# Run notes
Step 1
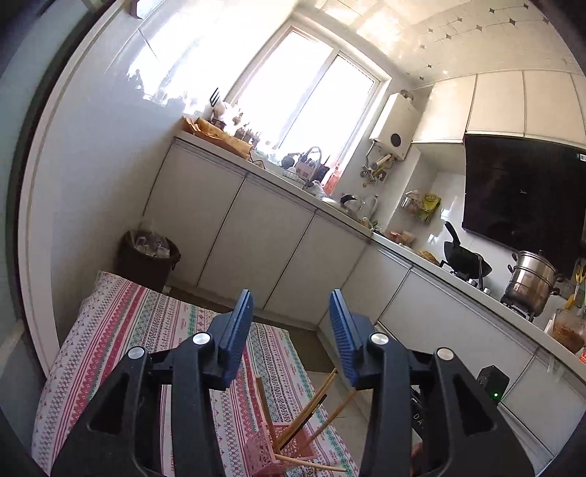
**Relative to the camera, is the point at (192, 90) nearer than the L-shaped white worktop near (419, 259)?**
yep

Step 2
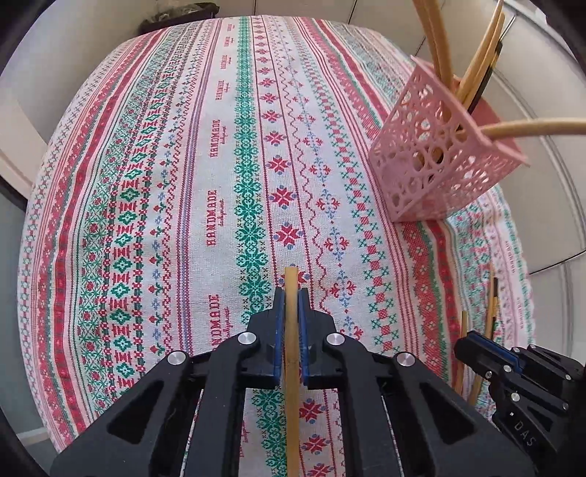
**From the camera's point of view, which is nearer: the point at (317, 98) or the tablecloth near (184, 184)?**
The tablecloth near (184, 184), it seems.

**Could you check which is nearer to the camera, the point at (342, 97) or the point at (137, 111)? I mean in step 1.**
It's the point at (137, 111).

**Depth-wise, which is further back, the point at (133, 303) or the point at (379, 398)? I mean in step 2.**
That would be the point at (133, 303).

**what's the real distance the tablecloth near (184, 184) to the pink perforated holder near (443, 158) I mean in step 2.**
Around 17.0 cm, point to point.

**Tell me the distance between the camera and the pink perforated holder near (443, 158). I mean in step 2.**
It's 9.7 cm away.

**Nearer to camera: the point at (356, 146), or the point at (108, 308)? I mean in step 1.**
The point at (108, 308) is closer to the camera.

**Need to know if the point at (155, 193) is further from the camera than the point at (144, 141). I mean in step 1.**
yep

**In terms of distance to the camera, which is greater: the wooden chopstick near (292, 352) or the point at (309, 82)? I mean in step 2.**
The point at (309, 82) is the more distant one.

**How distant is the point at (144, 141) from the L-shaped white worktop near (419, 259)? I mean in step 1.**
Roughly 119.1 cm in a straight line.

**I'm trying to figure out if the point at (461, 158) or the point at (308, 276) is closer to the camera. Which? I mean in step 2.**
The point at (461, 158), it seems.

